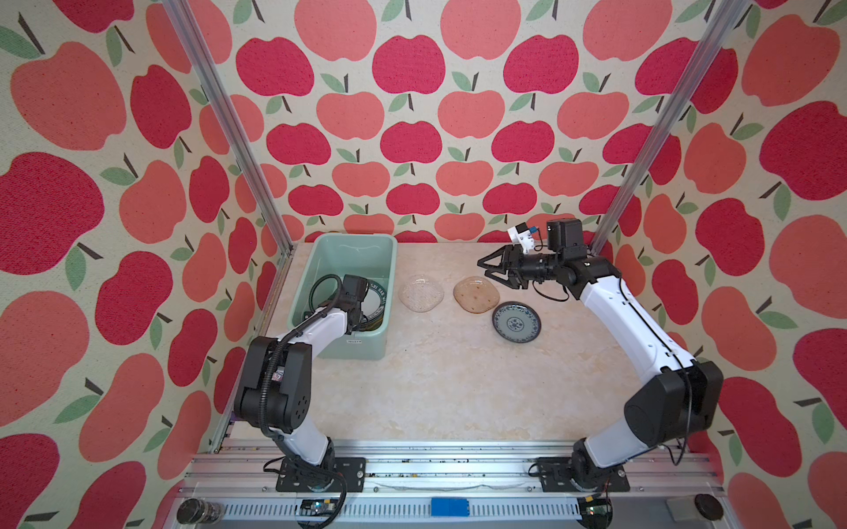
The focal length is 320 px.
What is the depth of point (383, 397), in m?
0.879
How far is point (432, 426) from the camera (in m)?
0.826
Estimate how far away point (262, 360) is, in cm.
48.4
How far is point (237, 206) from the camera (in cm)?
96.7
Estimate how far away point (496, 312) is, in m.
1.034
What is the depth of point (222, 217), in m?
0.889
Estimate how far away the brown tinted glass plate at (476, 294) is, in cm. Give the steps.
Endpoints: (462, 280), (491, 309)
Physical size ≈ 14.0 cm
Size in pixels = √((491 - 462)² + (309 - 280)²) = 41 px
Distance from the camera = focal length × physical size / size in pixels = 320 × 14.0 / 41 = 109.3 cm
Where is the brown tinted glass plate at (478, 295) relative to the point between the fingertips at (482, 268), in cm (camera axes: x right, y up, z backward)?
4.5, -8.3, -32.4
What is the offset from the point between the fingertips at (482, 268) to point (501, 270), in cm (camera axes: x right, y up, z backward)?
2.7, -0.6, 7.9
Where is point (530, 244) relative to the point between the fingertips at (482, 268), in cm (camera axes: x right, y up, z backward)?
10.4, 5.3, 3.2
